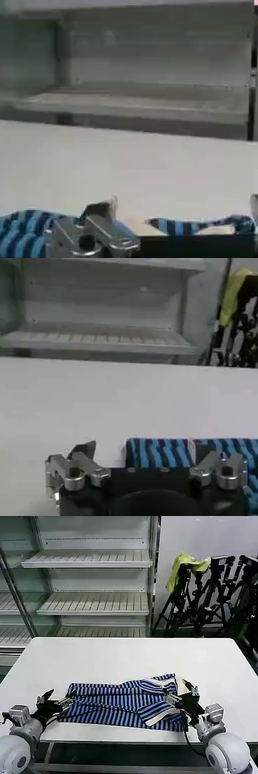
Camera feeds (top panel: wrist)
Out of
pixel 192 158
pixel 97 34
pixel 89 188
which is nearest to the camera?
pixel 89 188

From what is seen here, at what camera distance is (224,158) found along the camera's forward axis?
53.0cm

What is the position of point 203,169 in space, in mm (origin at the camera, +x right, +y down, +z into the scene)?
(111, 60, 493)

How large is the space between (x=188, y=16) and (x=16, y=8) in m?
0.648

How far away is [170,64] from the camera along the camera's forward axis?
56.91 inches

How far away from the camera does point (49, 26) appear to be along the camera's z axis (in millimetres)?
1579

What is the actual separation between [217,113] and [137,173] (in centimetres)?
60.5

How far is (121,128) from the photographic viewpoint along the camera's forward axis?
63.69 inches

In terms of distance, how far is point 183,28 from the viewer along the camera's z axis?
137.8cm

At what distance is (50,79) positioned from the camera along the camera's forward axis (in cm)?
161.1

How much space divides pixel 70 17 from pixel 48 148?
1122 millimetres

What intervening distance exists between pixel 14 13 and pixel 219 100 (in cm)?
85.2

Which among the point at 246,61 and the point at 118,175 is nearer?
the point at 118,175

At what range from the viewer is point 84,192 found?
455 mm

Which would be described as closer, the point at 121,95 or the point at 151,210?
the point at 151,210

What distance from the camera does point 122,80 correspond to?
1.570 metres

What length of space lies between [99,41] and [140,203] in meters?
1.259

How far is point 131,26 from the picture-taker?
1479 millimetres

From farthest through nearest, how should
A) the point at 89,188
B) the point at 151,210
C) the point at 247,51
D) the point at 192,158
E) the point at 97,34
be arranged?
the point at 97,34 > the point at 247,51 > the point at 192,158 > the point at 89,188 > the point at 151,210

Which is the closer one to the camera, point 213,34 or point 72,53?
point 213,34

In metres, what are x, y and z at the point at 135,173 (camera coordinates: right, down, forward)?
(0.011, 0.065, 0.500)

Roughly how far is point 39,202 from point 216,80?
1.090 meters

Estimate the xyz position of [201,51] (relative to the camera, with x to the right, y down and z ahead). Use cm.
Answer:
(29.8, -31.7, 137.0)
